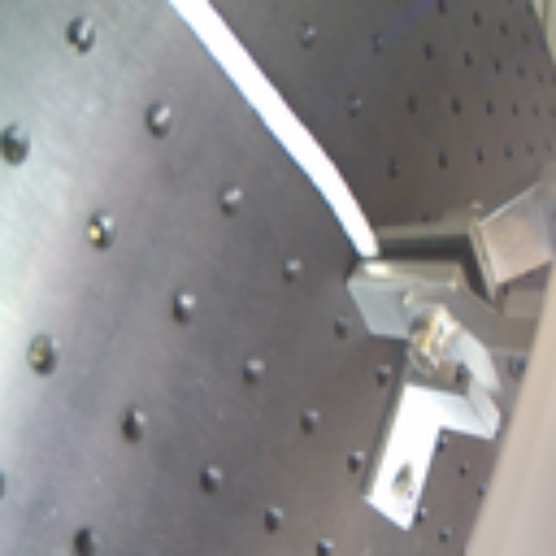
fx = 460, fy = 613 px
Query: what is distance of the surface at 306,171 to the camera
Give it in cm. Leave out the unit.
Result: 13.3
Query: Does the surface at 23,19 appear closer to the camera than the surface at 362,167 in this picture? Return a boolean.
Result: true
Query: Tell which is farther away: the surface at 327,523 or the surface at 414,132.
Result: surface at 414,132
